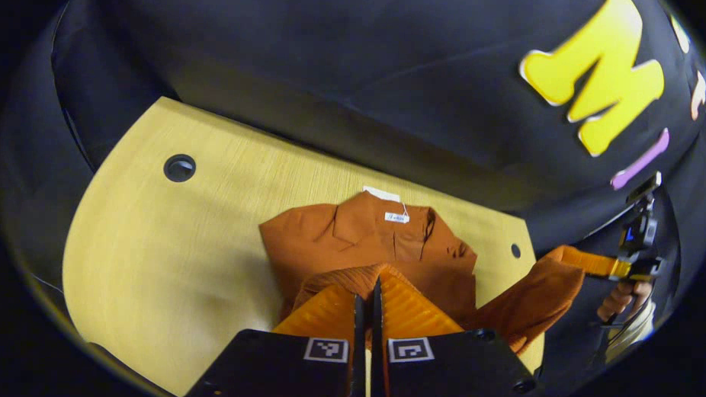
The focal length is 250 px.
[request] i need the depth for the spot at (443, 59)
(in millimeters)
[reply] 196 mm
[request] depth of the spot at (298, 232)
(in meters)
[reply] 0.344 m
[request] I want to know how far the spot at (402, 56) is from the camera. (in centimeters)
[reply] 19.9 cm
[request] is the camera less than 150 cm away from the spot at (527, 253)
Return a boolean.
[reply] true
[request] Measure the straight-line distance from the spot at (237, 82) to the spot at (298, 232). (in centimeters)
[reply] 25.3 cm
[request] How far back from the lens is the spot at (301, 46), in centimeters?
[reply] 19.6 cm
